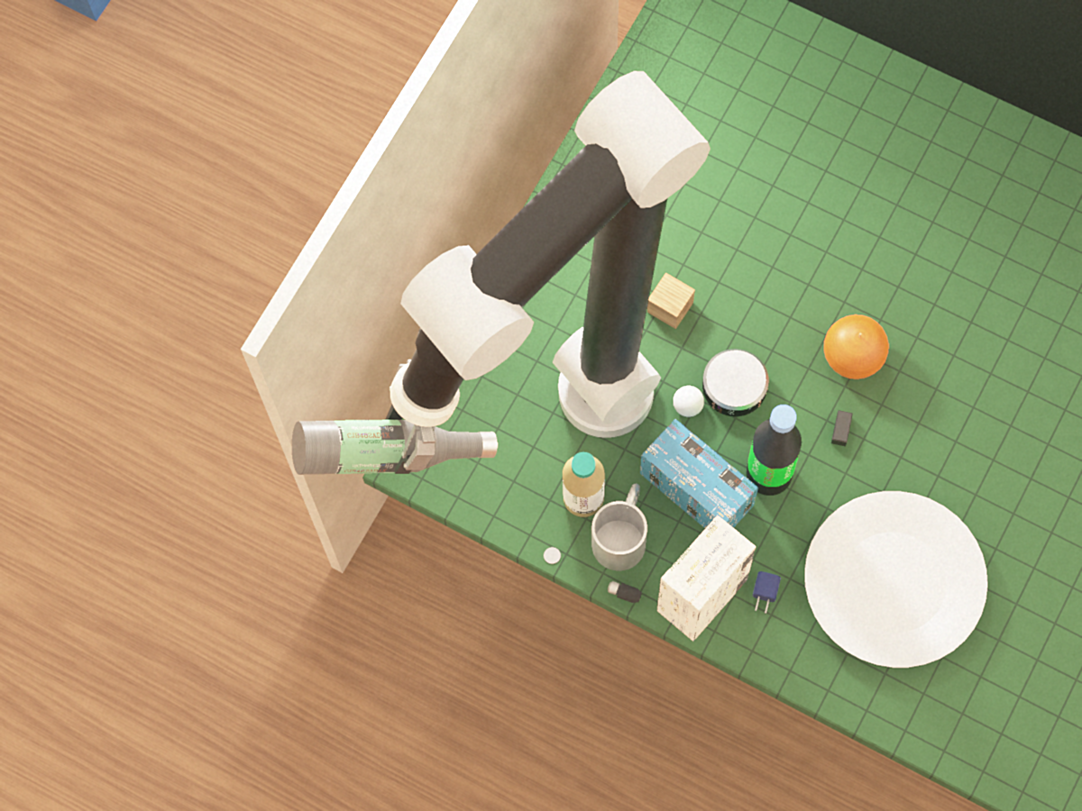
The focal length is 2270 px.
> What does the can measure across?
0.08 metres
